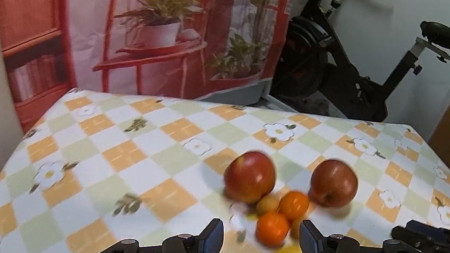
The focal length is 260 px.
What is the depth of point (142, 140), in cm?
38.2
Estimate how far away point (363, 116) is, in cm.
130.9
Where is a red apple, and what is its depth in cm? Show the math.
Position in the image: (250, 176)
Edge pixels: (226, 195), (272, 161)
Apparent span = sqrt((272 - 226)^2 + (195 - 161)^2) = 57 px
True span: about 6.9 cm
Depth = focal length * true span / apparent span = 260 * 6.9 / 57 = 31.5 cm
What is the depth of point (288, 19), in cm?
125.4
